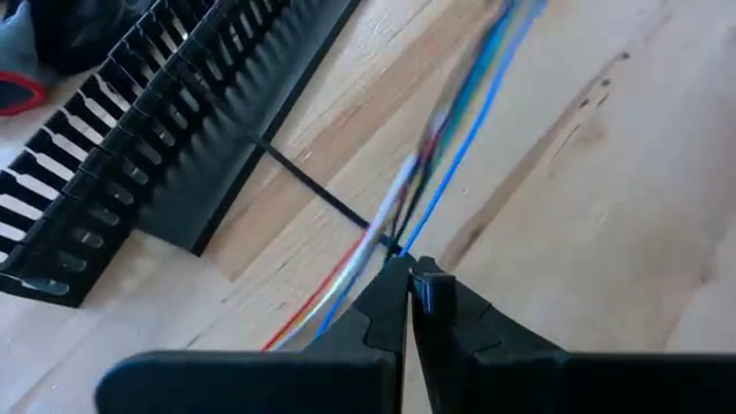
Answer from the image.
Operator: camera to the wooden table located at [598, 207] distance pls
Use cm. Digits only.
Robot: 19.2
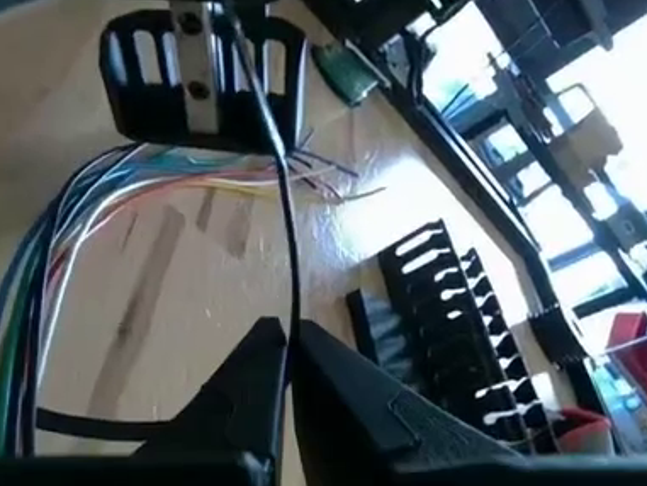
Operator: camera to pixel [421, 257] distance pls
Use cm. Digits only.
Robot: 35.1
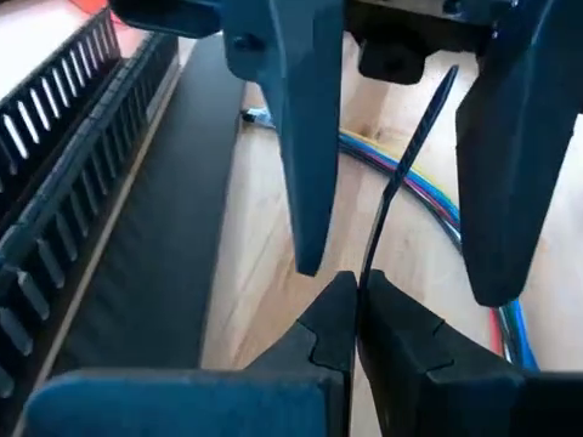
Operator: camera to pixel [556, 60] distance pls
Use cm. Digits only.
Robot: 7.2
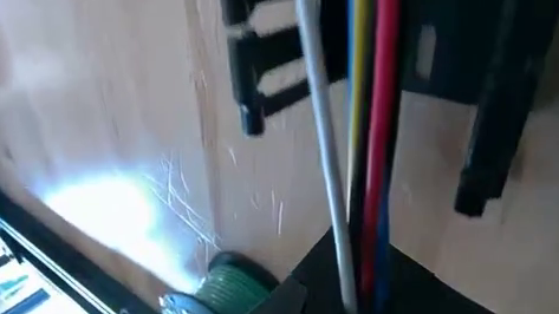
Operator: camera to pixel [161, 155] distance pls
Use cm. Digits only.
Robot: 20.0
